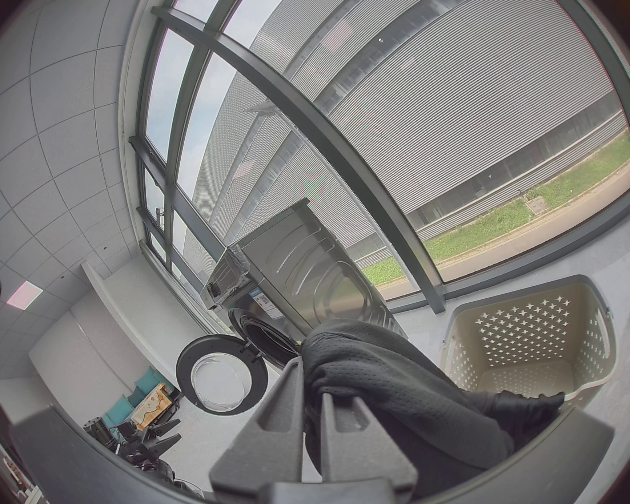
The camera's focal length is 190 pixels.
I want to know how far the surface at (x=178, y=299) is from the camera. (Unit: centimeters)
approx. 339.6 cm
Let me know the depth of the surface at (x=246, y=148). (Unit: centimeters)
approx. 104.0 cm
Let me know the depth of the surface at (x=433, y=274). (Unit: centimeters)
approx. 83.4 cm
distance camera the surface at (x=264, y=180)
(Unit: centimeters)
approx. 110.9 cm
What's farther from the viewpoint: the surface at (x=181, y=269) or the surface at (x=273, y=299)?
the surface at (x=181, y=269)
At what distance from the camera does the surface at (x=406, y=108) appear? (Unit: centimeters)
approx. 59.4 cm
Find the distance between the surface at (x=264, y=180) and the surface at (x=181, y=269). (Unit: centimeters)
approx. 254.3 cm
